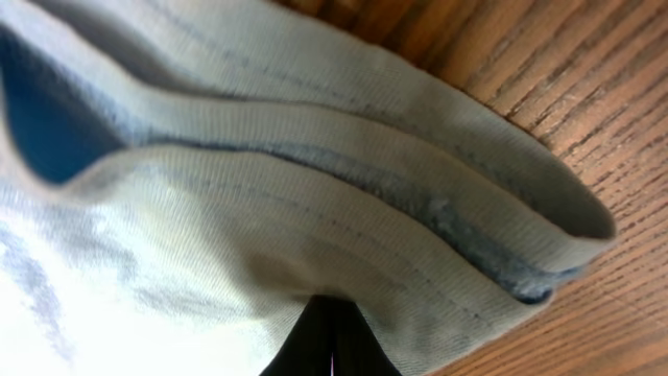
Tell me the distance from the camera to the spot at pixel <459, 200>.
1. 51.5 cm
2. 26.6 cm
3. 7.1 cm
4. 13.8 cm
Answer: 3
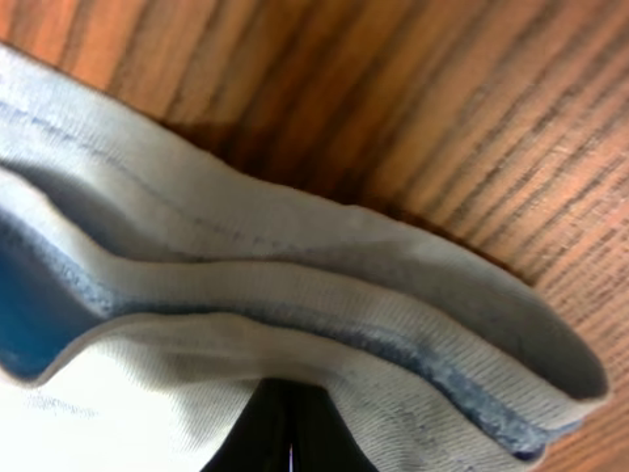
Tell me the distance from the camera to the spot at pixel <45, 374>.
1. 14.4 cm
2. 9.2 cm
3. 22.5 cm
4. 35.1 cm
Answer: 2
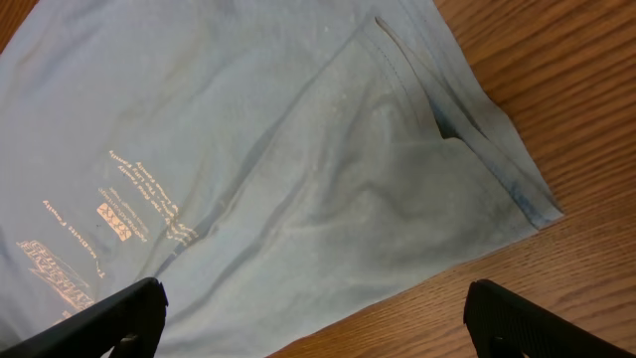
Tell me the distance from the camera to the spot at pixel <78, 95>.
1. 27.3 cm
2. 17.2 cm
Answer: 1
